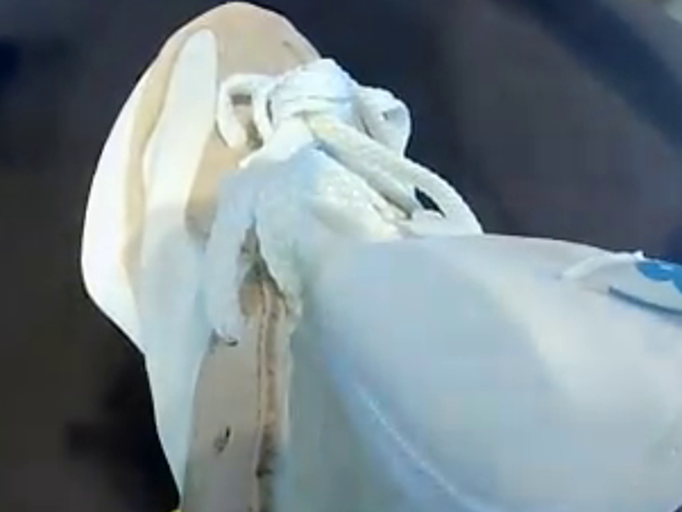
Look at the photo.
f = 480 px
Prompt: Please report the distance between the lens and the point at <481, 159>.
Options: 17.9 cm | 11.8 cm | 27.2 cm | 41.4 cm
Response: 27.2 cm

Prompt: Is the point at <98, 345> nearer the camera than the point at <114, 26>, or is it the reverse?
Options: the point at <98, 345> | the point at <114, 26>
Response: the point at <98, 345>

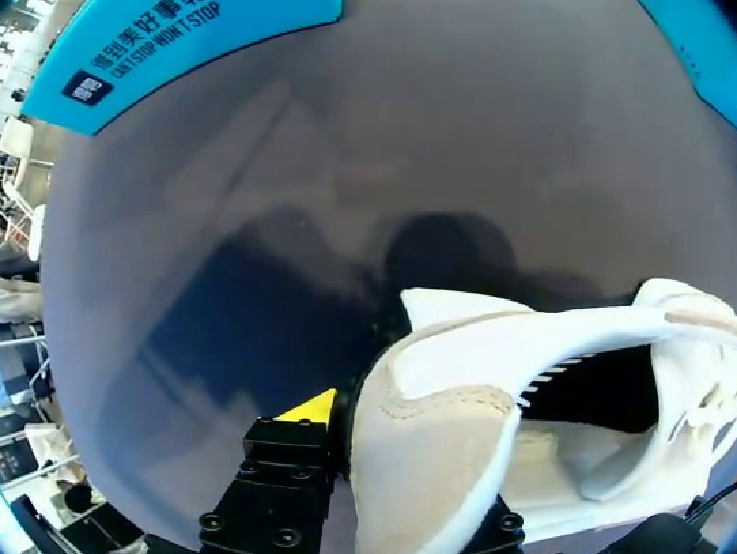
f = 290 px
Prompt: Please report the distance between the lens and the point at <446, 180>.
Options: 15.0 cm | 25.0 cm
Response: 15.0 cm

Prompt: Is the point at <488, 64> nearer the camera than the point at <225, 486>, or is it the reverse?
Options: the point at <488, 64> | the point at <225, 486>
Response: the point at <488, 64>

